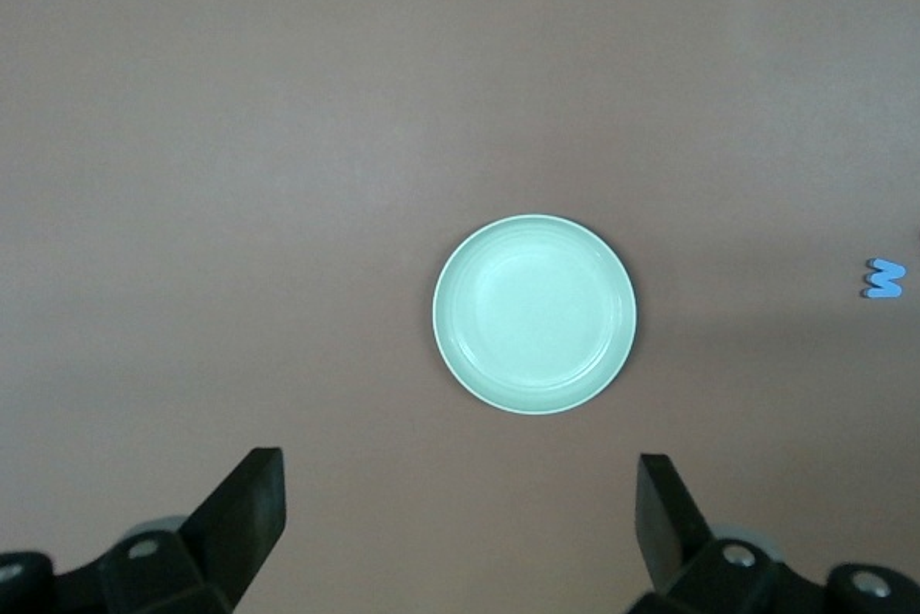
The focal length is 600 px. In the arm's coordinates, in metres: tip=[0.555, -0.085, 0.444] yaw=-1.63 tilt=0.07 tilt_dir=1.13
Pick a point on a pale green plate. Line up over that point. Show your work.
Pale green plate: pixel (534, 300)
Spot straight below the gripper: (519, 291)
Error right in the picture ≈ 0.015 m
Error up in the picture ≈ -0.010 m
Picture right, in the arm's axes = (cos(yaw), sin(yaw)) = (cos(-1.63), sin(-1.63)) = (-0.059, -0.998)
Picture up, in the arm's axes = (-sin(yaw), cos(yaw)) = (0.998, -0.059)
Move = error right * picture right + error up * picture up = 0.015 * (-0.059, -0.998) + (-0.010) * (0.998, -0.059) = (-0.011, -0.014) m
Goal = tip + move = (0.555, -0.085) + (-0.011, -0.014) = (0.544, -0.099) m
Distance to move = sqrt((-0.011)^2 + (-0.014)^2) = 0.018 m
Lined up before the move (within 0.02 m)? 0.018 < 0.02, so yes
